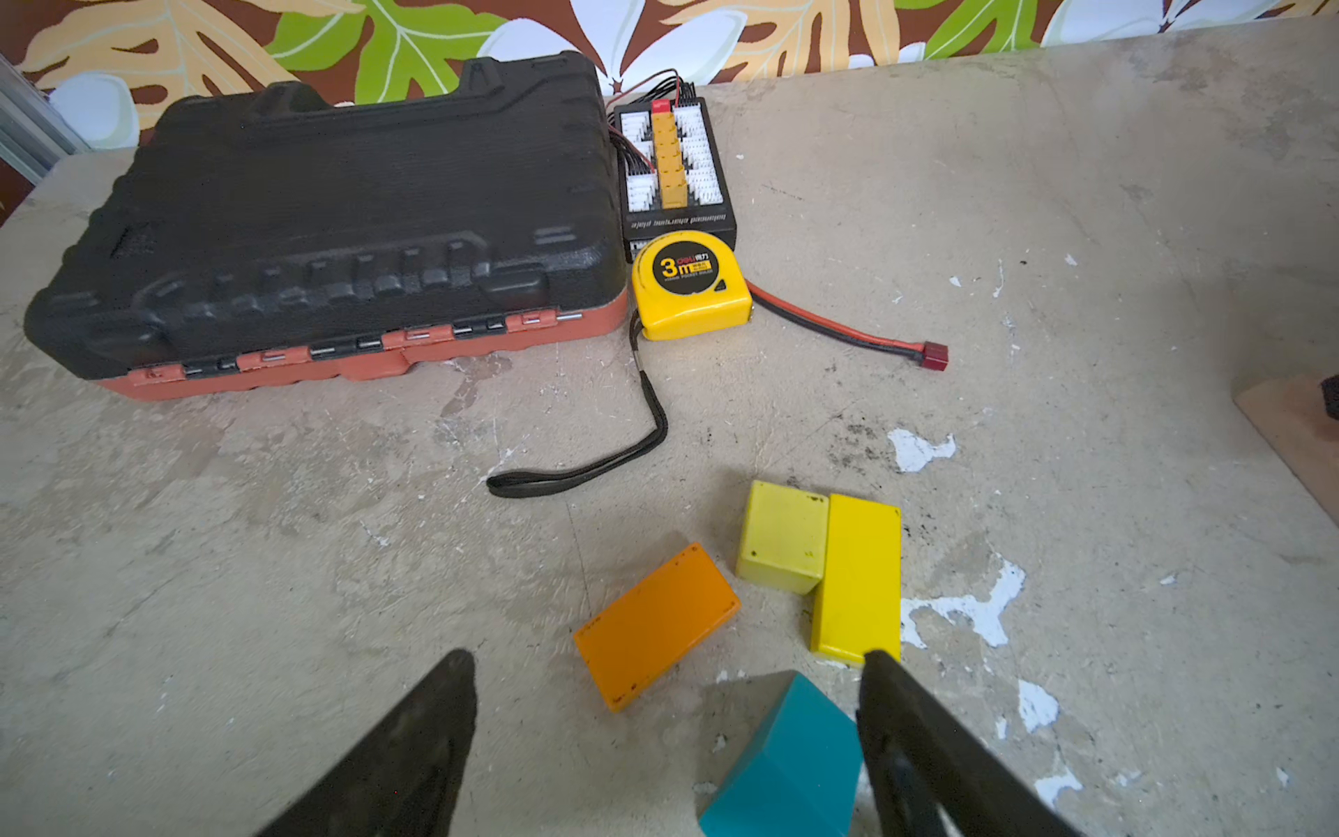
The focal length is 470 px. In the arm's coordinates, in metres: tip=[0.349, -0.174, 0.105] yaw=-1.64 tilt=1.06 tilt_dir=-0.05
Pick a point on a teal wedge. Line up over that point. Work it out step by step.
Teal wedge: at (791, 760)
Where the gripper would land: (672, 714)
Offset right in the image ≈ 0.037 m
Offset up in the image ≈ -0.012 m
Image right, in the arm's axes = (cos(yaw), sin(yaw)) = (cos(-1.64), sin(-1.64)) = (-0.069, -0.998)
Image up, in the arm's axes = (-sin(yaw), cos(yaw)) = (0.998, -0.069)
Move = offset right × image right + offset up × image up = 0.037 × (-0.069, -0.998) + (-0.012) × (0.998, -0.069) = (-0.015, -0.036) m
Goal = tip + move = (0.349, -0.174) + (-0.015, -0.036) = (0.334, -0.210) m
Length of the move = √((-0.015)² + (-0.036)²) = 0.039 m
Lined up before the move (within 0.02 m)? 0.039 ≥ 0.02, so no
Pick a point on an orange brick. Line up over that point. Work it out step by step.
Orange brick: at (656, 628)
Where the gripper would land: (672, 714)
Offset right in the image ≈ -0.005 m
Offset up in the image ≈ 0.025 m
Image right, in the arm's axes = (cos(yaw), sin(yaw)) = (cos(-1.64), sin(-1.64)) = (-0.069, -0.998)
Image up, in the arm's axes = (-sin(yaw), cos(yaw)) = (0.998, -0.069)
Move = offset right × image right + offset up × image up = -0.005 × (-0.069, -0.998) + 0.025 × (0.998, -0.069) = (0.025, 0.003) m
Goal = tip + move = (0.349, -0.174) + (0.025, 0.003) = (0.374, -0.171) m
Length of the move = √(0.025² + 0.003²) = 0.025 m
Lined up before the move (within 0.02 m)? 0.025 ≥ 0.02, so no
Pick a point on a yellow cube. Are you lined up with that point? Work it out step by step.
Yellow cube: at (783, 536)
Where the gripper would land: (672, 714)
Offset right in the image ≈ 0.043 m
Offset up in the image ≈ 0.051 m
Image right, in the arm's axes = (cos(yaw), sin(yaw)) = (cos(-1.64), sin(-1.64)) = (-0.069, -0.998)
Image up, in the arm's axes = (-sin(yaw), cos(yaw)) = (0.998, -0.069)
Move = offset right × image right + offset up × image up = 0.043 × (-0.069, -0.998) + 0.051 × (0.998, -0.069) = (0.048, -0.046) m
Goal = tip + move = (0.349, -0.174) + (0.048, -0.046) = (0.397, -0.220) m
Length of the move = √(0.048² + (-0.046)²) = 0.066 m
Lined up (within 0.02 m)? 0.066 ≥ 0.02, so no
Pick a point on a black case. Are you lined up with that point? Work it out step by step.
Black case: at (326, 217)
Where the gripper would land: (672, 714)
Offset right in the image ≈ -0.163 m
Offset up in the image ≈ 0.193 m
Image right, in the arm's axes = (cos(yaw), sin(yaw)) = (cos(-1.64), sin(-1.64)) = (-0.069, -0.998)
Image up, in the arm's axes = (-sin(yaw), cos(yaw)) = (0.998, -0.069)
Move = offset right × image right + offset up × image up = -0.163 × (-0.069, -0.998) + 0.193 × (0.998, -0.069) = (0.204, 0.149) m
Goal = tip + move = (0.349, -0.174) + (0.204, 0.149) = (0.553, -0.025) m
Length of the move = √(0.204² + 0.149²) = 0.253 m
Lined up (within 0.02 m)? 0.253 ≥ 0.02, so no
